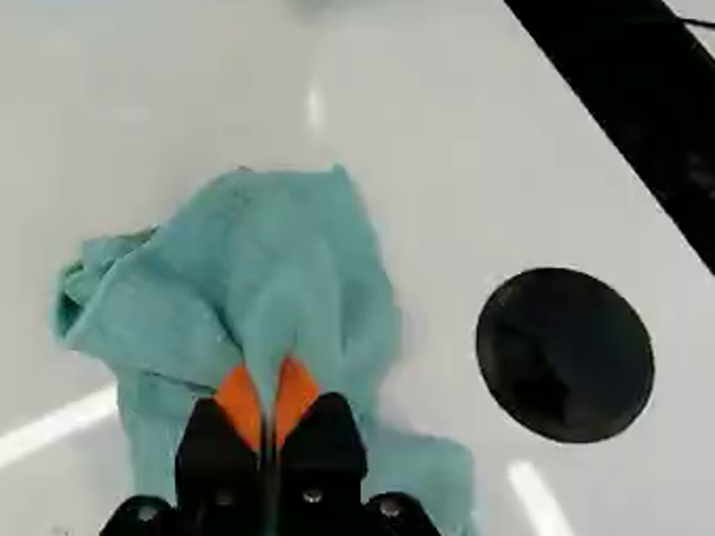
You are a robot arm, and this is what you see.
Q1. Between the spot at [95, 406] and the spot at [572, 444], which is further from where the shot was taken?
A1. The spot at [572, 444]

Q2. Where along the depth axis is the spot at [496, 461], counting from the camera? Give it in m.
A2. Roughly 0.252 m

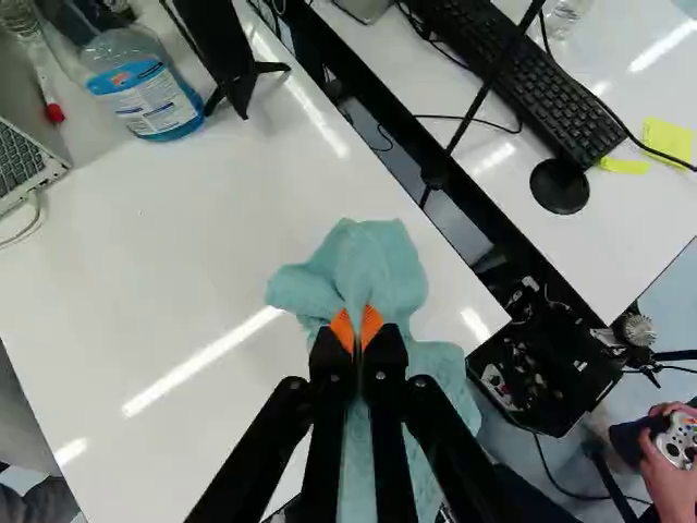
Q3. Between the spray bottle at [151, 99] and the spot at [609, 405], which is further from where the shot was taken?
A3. The spot at [609, 405]

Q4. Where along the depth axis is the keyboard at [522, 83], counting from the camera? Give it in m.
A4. Roughly 0.387 m

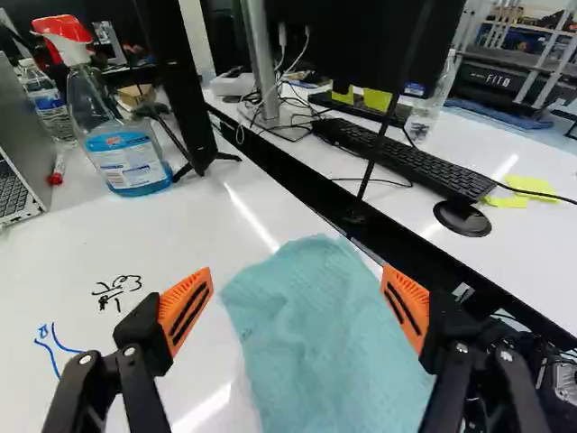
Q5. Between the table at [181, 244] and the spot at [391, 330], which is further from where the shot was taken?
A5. The table at [181, 244]

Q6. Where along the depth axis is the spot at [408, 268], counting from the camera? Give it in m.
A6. Roughly 0.333 m

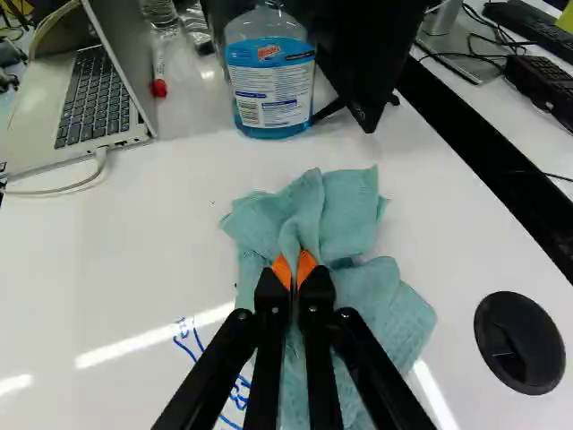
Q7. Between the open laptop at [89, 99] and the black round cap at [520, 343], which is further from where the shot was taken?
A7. The open laptop

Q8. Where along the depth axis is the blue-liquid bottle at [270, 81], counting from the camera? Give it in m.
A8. Roughly 0.235 m

